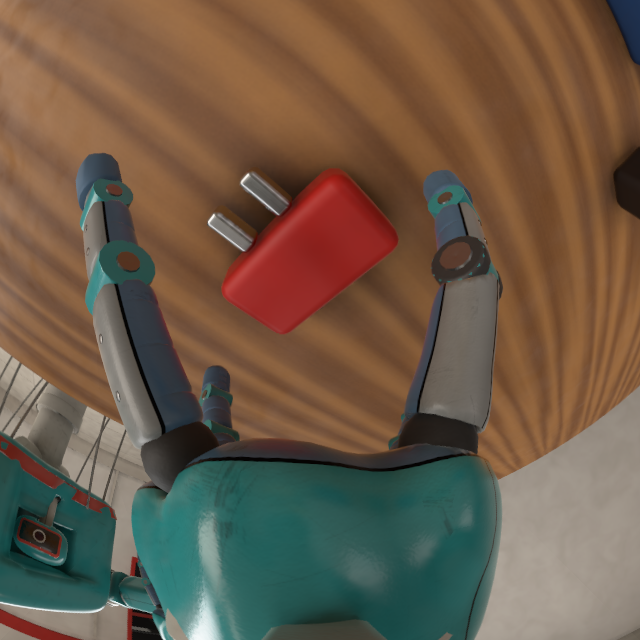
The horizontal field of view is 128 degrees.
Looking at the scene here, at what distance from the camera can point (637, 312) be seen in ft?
0.73

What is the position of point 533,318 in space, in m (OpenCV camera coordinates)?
(0.196, -0.001, 0.211)

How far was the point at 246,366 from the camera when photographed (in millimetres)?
225

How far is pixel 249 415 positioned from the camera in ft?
0.91

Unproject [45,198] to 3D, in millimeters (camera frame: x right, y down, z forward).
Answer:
(-181, -80, 113)

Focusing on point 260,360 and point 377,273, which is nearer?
point 377,273

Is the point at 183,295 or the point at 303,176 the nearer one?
the point at 303,176

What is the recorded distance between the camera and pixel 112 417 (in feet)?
0.93

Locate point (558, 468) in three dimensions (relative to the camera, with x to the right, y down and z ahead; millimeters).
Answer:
(2733, 1702, 2143)

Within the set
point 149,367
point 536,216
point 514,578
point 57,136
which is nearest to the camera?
point 149,367

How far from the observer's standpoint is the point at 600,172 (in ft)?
0.39

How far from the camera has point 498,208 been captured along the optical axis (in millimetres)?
145

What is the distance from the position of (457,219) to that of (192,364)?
219 millimetres

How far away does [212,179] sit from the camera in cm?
12.9

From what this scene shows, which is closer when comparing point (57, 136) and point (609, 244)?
point (57, 136)

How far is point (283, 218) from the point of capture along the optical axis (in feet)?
0.41

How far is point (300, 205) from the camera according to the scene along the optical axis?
0.12m

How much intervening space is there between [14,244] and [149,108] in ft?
0.54

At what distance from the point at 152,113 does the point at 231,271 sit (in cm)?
9.8

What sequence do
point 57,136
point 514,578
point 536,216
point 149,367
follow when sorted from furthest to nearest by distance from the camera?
point 514,578, point 536,216, point 57,136, point 149,367

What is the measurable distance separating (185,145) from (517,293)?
24.9cm

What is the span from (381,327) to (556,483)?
3.72m

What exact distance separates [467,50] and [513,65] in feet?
0.10
